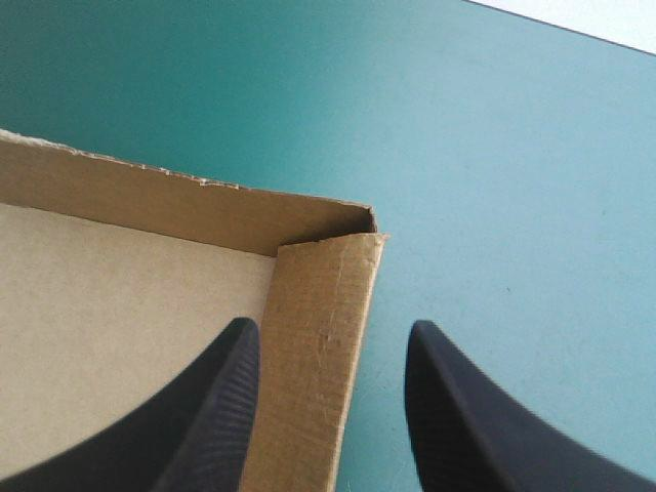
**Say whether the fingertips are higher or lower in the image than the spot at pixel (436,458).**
higher

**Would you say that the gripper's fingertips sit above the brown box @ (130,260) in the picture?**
no

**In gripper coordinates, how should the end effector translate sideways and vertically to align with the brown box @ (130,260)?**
12.9 centimeters left and 6.7 centimeters down

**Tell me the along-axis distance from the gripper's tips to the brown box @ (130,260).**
19.6 centimeters

